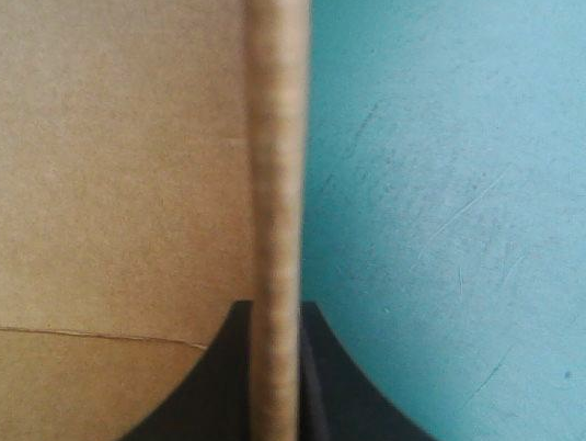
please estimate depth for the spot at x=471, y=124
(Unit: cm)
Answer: It's 34.1 centimeters away.
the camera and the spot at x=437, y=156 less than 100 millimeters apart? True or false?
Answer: False
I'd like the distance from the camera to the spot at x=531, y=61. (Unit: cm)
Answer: I'd say 33.9 centimeters.
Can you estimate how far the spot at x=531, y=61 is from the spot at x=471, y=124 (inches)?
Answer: ~2.1 inches
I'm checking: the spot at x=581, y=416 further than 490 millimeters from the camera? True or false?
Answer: False
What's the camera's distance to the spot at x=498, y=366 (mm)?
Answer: 323 millimeters, roughly.
